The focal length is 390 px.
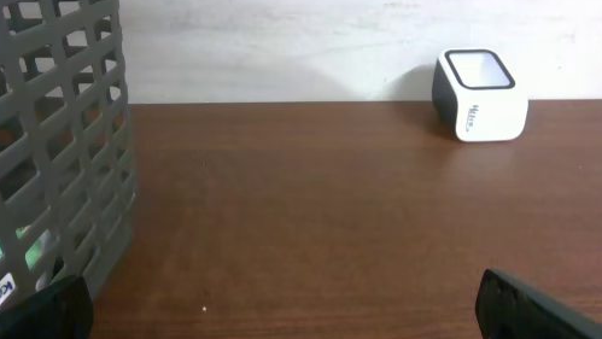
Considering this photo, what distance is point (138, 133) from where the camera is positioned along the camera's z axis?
1.714 ft

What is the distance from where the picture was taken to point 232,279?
31.3cm

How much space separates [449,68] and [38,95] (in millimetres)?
478

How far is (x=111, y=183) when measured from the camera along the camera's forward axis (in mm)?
283

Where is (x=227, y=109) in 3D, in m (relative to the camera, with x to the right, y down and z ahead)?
(-0.112, -0.092, 0.590)

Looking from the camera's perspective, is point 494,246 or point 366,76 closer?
point 494,246

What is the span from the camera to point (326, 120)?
0.56m

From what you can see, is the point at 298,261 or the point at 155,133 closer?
the point at 298,261

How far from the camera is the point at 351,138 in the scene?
51.6 centimetres

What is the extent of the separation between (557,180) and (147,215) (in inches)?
17.09

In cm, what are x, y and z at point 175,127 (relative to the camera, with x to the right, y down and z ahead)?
(-17.4, -5.9, 53.6)

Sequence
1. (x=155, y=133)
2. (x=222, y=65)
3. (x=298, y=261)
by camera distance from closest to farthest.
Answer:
1. (x=298, y=261)
2. (x=155, y=133)
3. (x=222, y=65)

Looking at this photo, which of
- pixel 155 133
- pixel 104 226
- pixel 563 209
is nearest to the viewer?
pixel 104 226

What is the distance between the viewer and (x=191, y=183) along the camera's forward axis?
1.386 ft

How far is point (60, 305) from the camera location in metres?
0.08

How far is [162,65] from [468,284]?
1.665ft

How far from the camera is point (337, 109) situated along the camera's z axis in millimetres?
591

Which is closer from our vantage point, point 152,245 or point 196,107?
point 152,245

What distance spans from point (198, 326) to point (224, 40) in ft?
1.39

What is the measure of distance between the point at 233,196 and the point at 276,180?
0.05 metres

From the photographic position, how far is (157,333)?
0.27 m

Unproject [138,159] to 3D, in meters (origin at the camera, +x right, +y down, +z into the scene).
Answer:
(-0.196, -0.012, 0.464)

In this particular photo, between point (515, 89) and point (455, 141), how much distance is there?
95 millimetres
